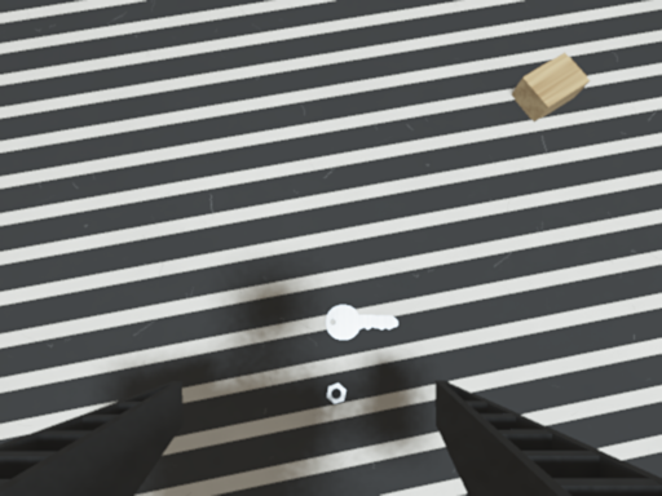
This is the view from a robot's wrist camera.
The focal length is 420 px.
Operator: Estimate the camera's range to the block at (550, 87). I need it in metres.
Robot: 0.271 metres.
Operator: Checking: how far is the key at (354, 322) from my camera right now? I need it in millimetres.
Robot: 252 millimetres.
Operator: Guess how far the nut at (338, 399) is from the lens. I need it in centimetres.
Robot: 24.0 centimetres.
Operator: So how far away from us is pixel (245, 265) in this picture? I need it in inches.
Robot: 10.4 inches.
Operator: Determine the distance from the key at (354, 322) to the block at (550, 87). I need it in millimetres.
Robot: 195 millimetres.
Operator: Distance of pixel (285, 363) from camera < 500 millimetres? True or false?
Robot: True.
